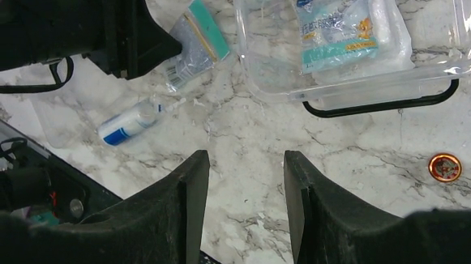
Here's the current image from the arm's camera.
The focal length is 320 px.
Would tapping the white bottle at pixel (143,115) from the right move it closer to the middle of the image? No
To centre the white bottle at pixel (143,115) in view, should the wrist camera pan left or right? Left
